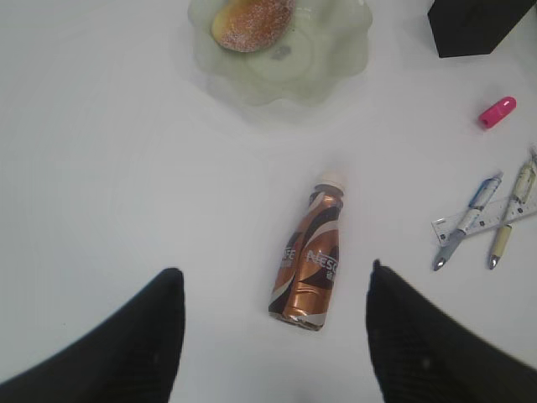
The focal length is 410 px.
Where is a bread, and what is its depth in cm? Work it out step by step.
Location: (248, 25)
Opposite edges: (212, 26), (288, 26)
Span in pixels = 288 - 212 = 76 px
Real span ≈ 9.2 cm
Distance from the camera = focal length * real span / span in pixels = 410 * 9.2 / 76 = 49.6 cm
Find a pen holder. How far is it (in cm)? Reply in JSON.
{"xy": [468, 27], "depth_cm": 49.9}
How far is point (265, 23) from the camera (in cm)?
48.8
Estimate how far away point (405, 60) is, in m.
0.543
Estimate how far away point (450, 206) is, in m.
0.485
